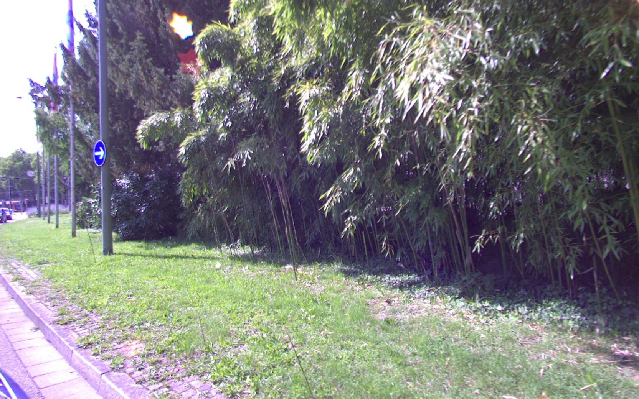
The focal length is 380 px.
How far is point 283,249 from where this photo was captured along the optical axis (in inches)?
307

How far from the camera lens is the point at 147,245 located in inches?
417

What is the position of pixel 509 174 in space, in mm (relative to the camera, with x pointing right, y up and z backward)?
(1931, 248, -3929)

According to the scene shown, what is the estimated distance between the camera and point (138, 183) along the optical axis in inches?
469

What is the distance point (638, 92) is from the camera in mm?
3444

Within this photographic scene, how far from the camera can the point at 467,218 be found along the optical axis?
494cm

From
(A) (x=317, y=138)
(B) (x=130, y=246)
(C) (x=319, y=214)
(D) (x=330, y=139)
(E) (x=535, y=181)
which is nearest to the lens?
(E) (x=535, y=181)

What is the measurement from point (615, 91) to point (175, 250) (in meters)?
9.10

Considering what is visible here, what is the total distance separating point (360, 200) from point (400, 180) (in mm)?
645

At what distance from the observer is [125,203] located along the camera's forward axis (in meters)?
11.8

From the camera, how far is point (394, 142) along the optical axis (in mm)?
4989

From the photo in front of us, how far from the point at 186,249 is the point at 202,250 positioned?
0.72m

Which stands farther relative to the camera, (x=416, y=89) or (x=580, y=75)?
(x=580, y=75)

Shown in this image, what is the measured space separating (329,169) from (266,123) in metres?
1.81

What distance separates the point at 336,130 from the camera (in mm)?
5253

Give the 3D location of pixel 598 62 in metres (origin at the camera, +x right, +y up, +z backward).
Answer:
(2.40, 1.15, -3.34)

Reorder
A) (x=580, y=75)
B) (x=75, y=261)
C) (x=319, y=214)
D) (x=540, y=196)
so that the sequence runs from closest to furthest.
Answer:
(x=580, y=75) → (x=540, y=196) → (x=319, y=214) → (x=75, y=261)

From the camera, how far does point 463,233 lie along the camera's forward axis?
4.47m

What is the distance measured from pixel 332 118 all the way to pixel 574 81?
106 inches

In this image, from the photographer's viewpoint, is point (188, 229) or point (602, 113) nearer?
point (602, 113)

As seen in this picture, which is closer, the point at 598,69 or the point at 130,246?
the point at 598,69

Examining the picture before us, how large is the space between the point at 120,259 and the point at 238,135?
12.7 feet

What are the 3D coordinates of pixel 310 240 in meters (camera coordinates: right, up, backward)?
(-0.18, -0.82, -7.85)
